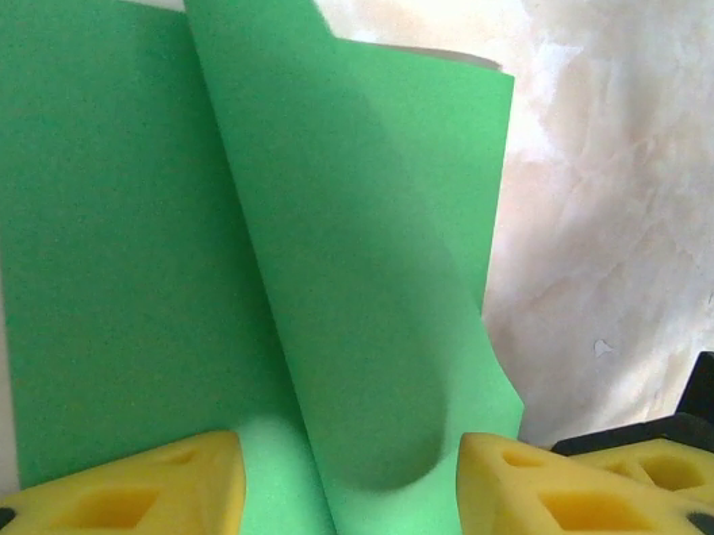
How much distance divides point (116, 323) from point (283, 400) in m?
0.034

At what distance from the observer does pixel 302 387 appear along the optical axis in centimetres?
9.0

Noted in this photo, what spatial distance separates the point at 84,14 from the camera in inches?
2.53

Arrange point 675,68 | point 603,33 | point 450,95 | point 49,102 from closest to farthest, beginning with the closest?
point 49,102, point 450,95, point 603,33, point 675,68

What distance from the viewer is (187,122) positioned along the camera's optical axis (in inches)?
2.98

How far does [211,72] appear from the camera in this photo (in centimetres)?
7.1

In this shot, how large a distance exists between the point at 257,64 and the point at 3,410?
0.056m

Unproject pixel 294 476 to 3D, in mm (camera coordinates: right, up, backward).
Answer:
(-12, -40, -102)

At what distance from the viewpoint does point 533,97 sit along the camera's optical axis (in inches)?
5.12

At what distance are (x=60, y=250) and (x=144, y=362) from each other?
0.069 feet

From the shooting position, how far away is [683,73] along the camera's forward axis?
185 mm

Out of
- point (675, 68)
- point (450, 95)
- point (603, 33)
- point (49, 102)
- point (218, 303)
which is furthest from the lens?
point (675, 68)

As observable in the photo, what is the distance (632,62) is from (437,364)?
123mm

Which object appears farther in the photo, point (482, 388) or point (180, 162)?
point (482, 388)

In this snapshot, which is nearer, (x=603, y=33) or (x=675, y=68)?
(x=603, y=33)

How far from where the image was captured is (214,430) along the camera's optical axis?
0.090 metres

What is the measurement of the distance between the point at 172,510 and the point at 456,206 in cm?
8.2

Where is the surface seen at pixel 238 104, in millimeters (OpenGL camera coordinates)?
(-16, 22, -71)

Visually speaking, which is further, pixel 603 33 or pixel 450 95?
pixel 603 33

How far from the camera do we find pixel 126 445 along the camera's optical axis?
0.080 meters

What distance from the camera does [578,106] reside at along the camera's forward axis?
5.67 inches

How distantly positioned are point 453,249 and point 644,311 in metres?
0.127

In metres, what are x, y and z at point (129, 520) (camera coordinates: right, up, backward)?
(-0.031, -0.035, -0.072)
